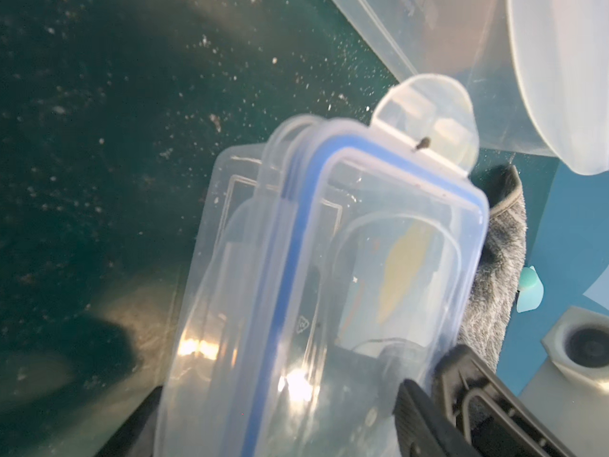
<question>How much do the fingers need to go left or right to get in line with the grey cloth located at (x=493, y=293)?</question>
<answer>Right by 18.3 cm</answer>
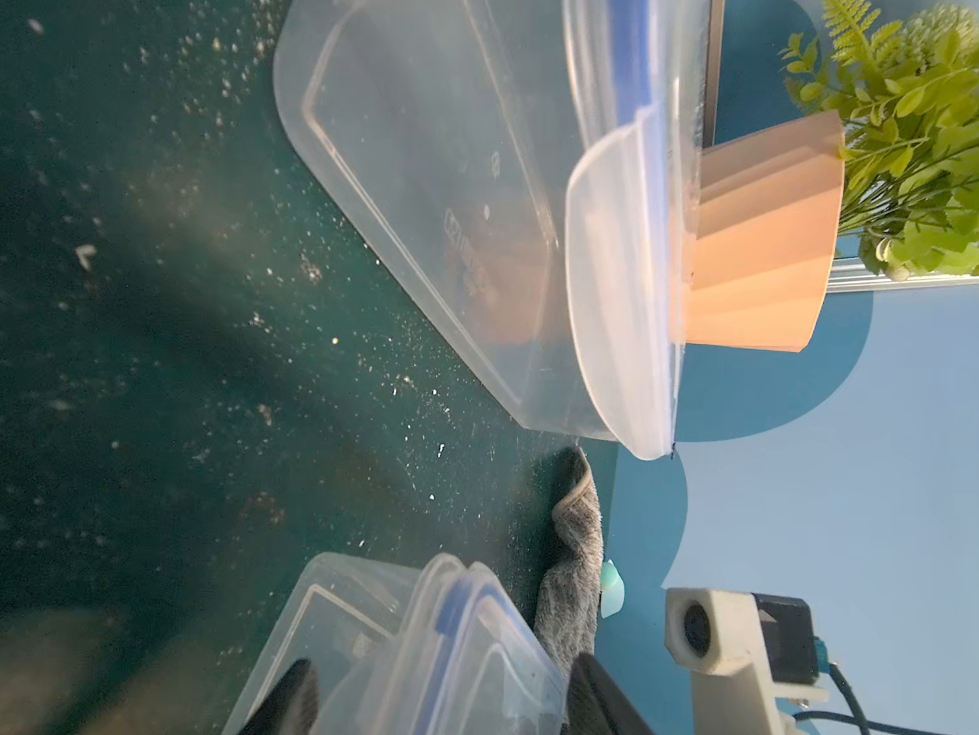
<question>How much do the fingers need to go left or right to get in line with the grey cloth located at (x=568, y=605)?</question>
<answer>Right by 9.0 cm</answer>
